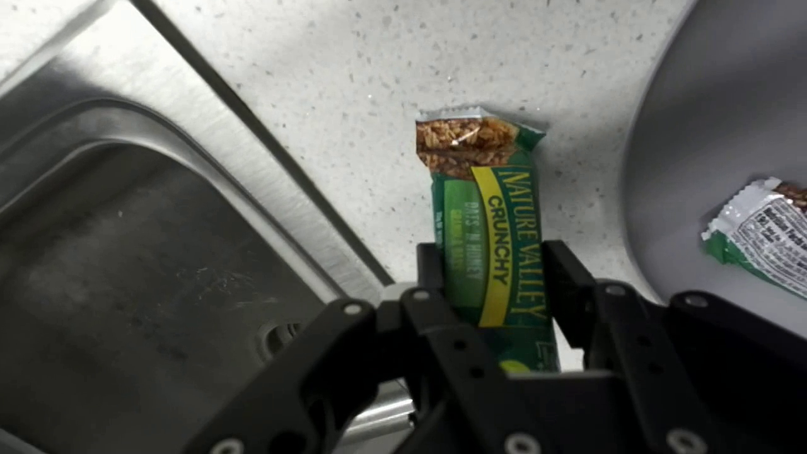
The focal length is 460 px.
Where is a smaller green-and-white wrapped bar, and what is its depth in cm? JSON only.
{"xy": [772, 236], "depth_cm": 20.6}
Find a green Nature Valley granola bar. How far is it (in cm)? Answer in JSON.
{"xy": [488, 212], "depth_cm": 16.6}
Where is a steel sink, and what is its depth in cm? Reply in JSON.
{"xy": [171, 82], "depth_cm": 20.5}
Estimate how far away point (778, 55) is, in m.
0.177
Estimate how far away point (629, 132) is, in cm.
18.7
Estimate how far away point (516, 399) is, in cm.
7.9
